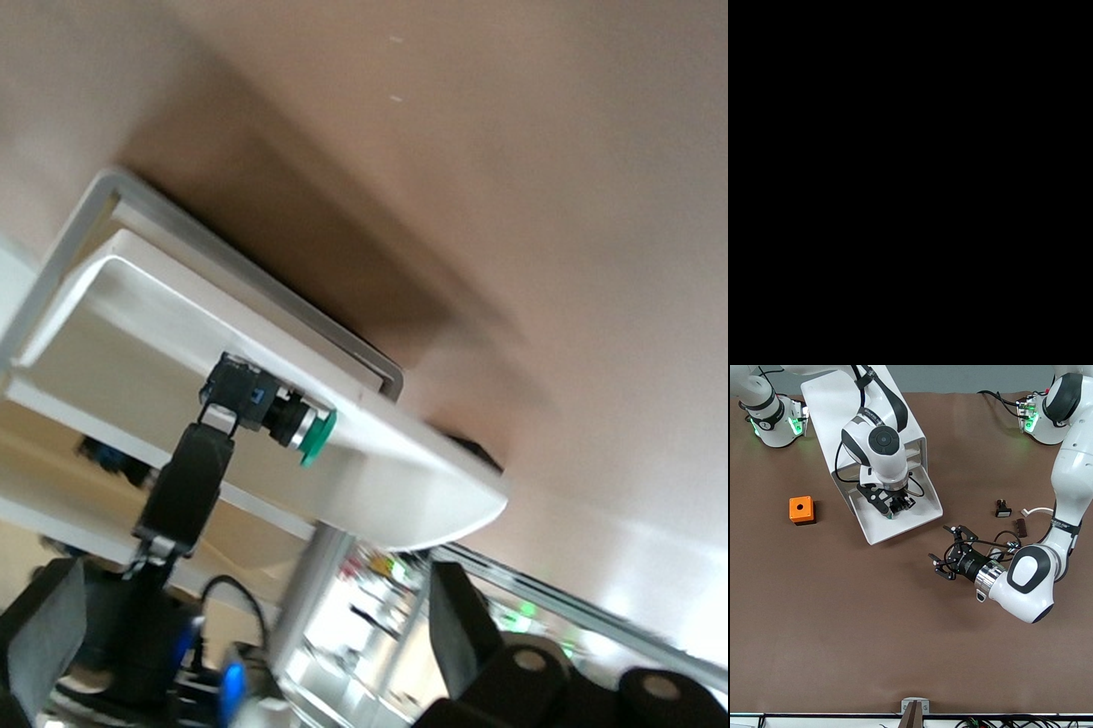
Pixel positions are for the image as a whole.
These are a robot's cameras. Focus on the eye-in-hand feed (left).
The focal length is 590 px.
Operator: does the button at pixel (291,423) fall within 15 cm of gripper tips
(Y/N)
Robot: N
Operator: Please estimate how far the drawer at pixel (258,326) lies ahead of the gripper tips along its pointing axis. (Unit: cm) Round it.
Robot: 11 cm
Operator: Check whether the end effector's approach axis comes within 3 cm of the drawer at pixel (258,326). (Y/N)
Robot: N
